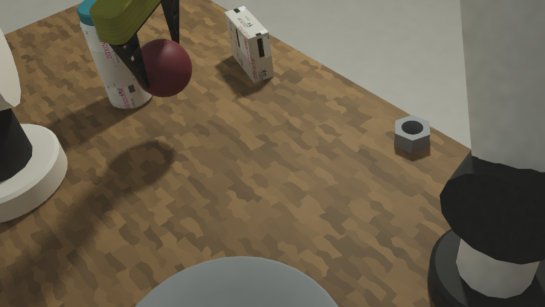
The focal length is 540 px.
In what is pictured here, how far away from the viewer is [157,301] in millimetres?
491

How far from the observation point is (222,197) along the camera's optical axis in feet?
1.963

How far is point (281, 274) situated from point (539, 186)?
242mm

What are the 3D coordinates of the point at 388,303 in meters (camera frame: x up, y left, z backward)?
(-0.134, -0.104, -0.483)

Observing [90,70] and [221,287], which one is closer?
[221,287]

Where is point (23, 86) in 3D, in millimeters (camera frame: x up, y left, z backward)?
(100, 371, -805)

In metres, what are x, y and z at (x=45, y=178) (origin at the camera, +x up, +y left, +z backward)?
(-0.028, 0.256, -0.611)

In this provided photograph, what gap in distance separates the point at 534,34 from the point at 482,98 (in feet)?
0.171

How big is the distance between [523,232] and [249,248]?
0.270 m

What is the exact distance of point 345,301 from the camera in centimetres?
49.0

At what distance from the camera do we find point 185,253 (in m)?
0.549

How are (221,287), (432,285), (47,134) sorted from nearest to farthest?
(432,285) → (221,287) → (47,134)

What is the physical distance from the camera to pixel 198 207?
23.30 inches

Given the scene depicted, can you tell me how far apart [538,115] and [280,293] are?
271 mm

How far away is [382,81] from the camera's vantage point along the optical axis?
1.980 m

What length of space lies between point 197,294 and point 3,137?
278mm

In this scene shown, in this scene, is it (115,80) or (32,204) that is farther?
(115,80)

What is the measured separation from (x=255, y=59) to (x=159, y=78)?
170 mm

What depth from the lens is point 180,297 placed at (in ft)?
1.628

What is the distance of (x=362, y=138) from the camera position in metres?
0.643

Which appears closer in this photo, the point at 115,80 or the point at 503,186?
the point at 503,186

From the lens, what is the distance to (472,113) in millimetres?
350

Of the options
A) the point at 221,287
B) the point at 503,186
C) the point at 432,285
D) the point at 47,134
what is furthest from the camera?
the point at 47,134
